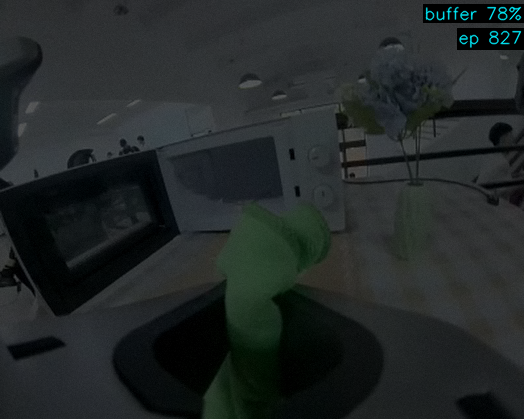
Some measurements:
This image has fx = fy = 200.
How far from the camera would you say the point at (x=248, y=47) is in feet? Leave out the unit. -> 12
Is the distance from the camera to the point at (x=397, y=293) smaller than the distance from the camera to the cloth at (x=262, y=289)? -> No.
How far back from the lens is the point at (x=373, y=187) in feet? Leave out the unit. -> 2
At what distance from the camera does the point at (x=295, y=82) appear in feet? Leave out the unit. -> 18
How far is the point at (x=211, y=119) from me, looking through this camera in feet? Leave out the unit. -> 17
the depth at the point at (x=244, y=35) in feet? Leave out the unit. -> 11
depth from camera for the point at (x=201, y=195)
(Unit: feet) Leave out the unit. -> 2
